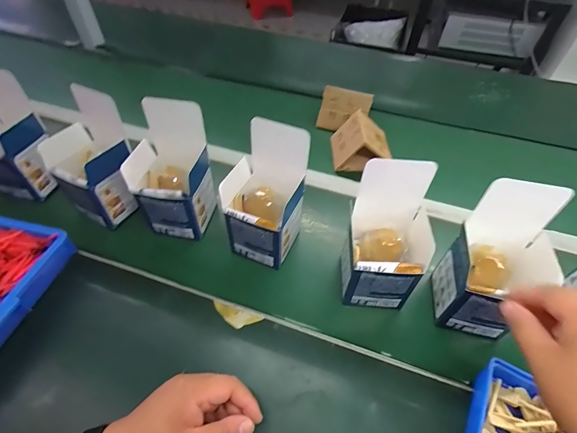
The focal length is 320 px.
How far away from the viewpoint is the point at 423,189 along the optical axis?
1.240ft

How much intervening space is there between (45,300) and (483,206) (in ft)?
1.778

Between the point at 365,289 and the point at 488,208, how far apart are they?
6.67 inches

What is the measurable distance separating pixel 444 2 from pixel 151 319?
7.009 ft

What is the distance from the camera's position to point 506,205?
0.359 meters

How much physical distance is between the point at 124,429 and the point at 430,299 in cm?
38.3

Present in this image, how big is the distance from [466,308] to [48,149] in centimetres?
59.8

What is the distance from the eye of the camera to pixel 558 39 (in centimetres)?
161.8

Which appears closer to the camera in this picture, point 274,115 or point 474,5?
point 274,115

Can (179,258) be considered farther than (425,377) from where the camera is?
Yes

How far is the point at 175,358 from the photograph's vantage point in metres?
0.408

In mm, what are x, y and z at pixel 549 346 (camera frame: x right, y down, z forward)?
(190, 95, 233)

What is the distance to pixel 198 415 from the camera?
0.936ft

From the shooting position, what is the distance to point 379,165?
0.356 m

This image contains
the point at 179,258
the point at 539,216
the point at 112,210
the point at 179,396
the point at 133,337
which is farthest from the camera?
the point at 179,258

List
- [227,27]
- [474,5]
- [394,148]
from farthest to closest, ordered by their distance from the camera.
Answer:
1. [474,5]
2. [227,27]
3. [394,148]

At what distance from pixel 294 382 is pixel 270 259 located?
16.1 cm

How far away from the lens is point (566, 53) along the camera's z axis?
1606 millimetres

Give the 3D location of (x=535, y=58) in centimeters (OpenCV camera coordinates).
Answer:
(131.6, -83.9, 170.0)

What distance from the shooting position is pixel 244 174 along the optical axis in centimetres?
44.8

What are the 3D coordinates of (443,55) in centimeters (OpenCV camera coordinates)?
(93.1, -97.0, 192.3)

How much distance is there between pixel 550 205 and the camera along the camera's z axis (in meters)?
0.347

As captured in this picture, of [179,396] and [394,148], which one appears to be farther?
[394,148]
